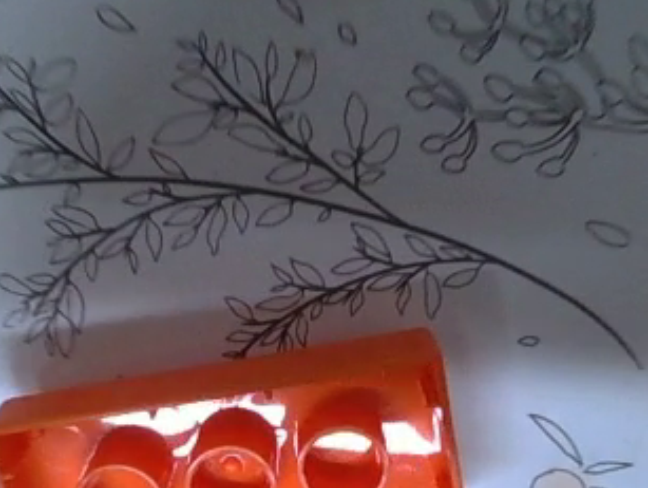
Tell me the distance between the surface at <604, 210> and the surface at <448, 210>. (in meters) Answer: 0.023 meters
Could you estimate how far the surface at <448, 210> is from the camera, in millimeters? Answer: 120 millimeters
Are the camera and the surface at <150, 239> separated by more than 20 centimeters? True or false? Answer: False
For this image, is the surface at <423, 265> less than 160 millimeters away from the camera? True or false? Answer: True
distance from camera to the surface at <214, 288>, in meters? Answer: 0.122 meters
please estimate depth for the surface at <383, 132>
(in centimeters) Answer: 11.7 centimeters
